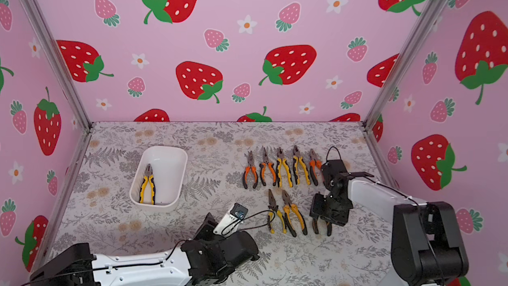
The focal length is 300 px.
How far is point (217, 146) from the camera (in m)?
1.165
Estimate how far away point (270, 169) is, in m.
1.080
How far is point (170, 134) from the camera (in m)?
1.204
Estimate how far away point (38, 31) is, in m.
0.922
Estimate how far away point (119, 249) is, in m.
0.901
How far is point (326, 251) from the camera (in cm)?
89.7
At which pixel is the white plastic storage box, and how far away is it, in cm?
(168, 164), 109.1 cm
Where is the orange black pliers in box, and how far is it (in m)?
(262, 166), 1.088 m
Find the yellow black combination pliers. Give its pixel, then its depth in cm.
(148, 177), 104.8 cm
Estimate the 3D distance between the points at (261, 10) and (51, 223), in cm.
97.6
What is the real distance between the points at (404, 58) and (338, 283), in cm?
77.2
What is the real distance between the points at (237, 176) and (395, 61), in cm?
69.1
